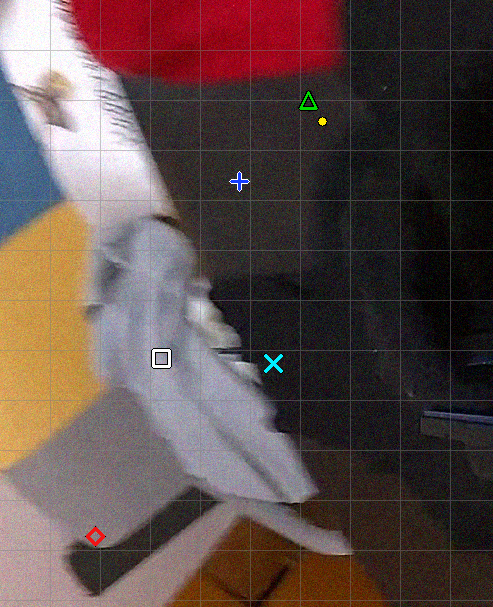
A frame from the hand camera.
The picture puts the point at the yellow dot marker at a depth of 22.6 cm.
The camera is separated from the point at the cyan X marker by 40.2 cm.
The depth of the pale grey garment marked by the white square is 74.2 cm.
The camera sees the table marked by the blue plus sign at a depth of 30.3 cm.
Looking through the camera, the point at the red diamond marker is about 97.1 cm away.
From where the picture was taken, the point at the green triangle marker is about 22.4 cm away.
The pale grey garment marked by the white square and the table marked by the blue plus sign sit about 49.3 cm from each other.
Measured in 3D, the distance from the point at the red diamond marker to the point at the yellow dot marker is 109.8 cm.
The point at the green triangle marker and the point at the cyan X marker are 24.6 cm apart.
